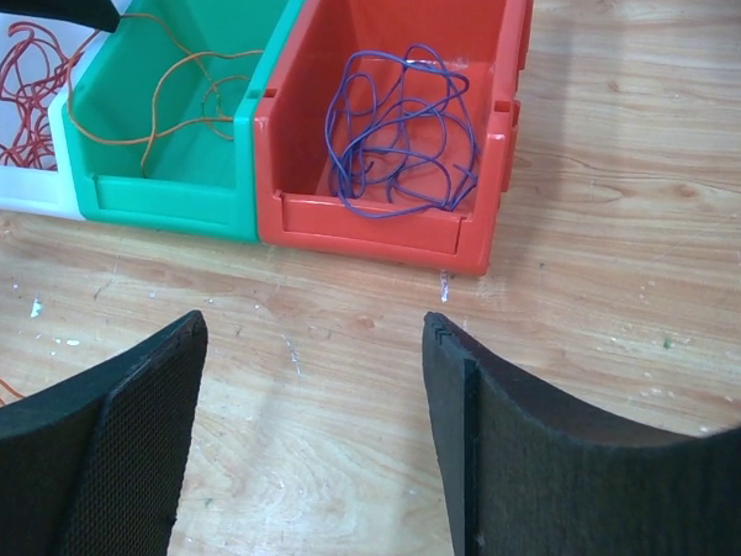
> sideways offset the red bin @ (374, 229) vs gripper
Right: 24 millimeters.
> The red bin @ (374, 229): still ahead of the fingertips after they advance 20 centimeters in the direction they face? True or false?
False.
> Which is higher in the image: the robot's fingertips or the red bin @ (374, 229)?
The red bin @ (374, 229).
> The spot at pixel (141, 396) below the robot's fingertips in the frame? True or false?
True.
